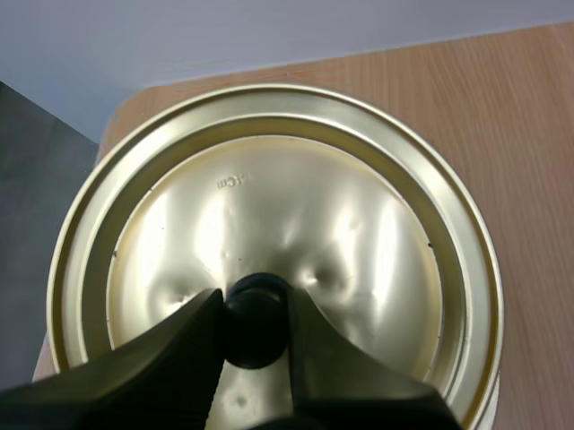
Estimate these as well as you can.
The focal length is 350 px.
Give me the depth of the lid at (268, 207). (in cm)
15.2cm.

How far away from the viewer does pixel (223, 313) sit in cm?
11.7cm.

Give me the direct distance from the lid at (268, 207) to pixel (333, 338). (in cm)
8.1cm.

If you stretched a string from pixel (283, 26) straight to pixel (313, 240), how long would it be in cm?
22.7cm.

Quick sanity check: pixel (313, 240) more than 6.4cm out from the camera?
Yes.

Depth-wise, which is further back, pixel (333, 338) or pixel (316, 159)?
Pixel (316, 159).

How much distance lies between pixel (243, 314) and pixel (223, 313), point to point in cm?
0.8cm.

